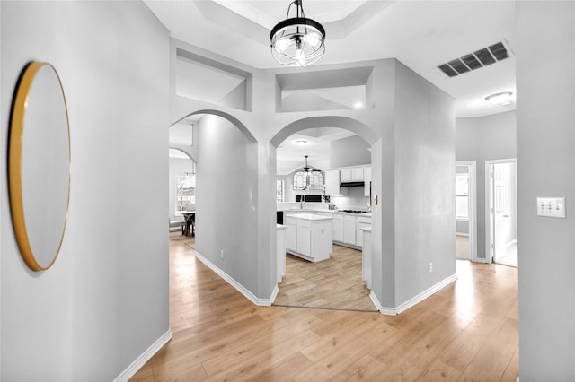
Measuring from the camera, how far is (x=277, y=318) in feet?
8.95

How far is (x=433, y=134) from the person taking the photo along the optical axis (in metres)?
3.45

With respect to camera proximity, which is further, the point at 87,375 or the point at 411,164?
the point at 411,164

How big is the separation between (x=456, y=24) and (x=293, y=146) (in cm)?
582

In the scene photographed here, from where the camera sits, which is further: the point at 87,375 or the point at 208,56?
the point at 208,56

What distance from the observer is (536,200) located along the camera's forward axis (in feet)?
5.18

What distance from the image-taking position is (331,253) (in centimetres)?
523

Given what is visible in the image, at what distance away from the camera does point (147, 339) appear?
2070mm

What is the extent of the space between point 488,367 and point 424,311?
0.92m

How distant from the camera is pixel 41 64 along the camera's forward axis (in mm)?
1073

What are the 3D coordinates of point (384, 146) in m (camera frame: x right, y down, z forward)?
(1.15, -0.52, 2.87)

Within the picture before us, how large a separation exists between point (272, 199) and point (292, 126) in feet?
3.15

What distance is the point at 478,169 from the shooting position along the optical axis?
4906 mm

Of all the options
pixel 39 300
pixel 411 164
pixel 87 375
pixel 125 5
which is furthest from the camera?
pixel 411 164

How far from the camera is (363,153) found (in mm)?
6500

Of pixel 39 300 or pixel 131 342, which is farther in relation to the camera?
pixel 131 342

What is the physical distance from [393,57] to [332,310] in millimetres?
3067

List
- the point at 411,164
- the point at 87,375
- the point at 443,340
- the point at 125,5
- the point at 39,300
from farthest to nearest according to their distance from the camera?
the point at 411,164 > the point at 443,340 > the point at 125,5 > the point at 87,375 > the point at 39,300

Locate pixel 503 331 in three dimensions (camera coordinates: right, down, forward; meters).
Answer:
(2.20, 1.43, 2.48)

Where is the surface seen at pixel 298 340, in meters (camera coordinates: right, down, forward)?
(0.11, 1.44, 2.34)

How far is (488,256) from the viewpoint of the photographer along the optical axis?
477cm

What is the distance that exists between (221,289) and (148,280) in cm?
164

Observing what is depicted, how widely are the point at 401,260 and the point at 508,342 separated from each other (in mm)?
1119
